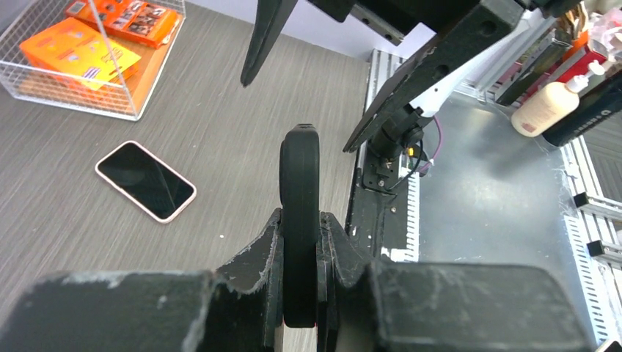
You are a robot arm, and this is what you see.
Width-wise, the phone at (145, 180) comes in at 7 centimetres.
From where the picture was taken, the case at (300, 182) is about 10 centimetres away.
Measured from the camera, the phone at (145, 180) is 50 centimetres away.
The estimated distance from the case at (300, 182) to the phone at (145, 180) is 47 centimetres.
